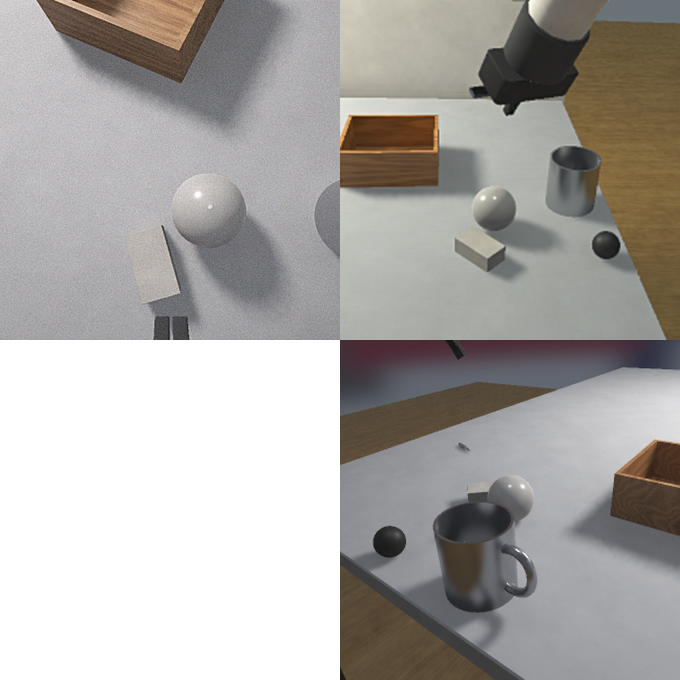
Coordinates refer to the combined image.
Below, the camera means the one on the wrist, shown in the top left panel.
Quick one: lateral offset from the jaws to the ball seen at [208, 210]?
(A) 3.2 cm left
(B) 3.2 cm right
B
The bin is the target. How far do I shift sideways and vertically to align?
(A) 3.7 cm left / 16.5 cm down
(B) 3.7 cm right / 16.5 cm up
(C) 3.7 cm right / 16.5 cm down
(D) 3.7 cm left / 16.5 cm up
D
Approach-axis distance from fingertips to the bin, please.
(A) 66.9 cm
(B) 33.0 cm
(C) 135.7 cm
B
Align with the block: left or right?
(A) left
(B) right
A
